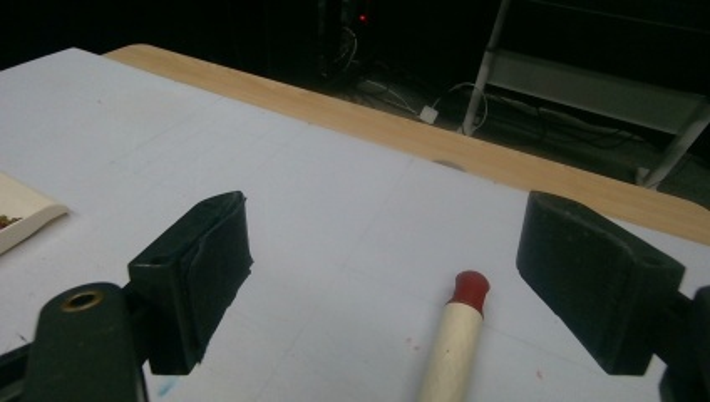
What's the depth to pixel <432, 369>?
19 centimetres

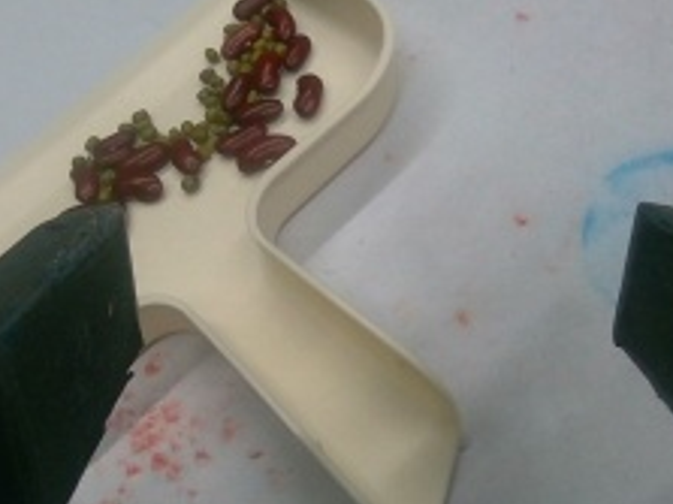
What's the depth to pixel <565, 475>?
13 centimetres

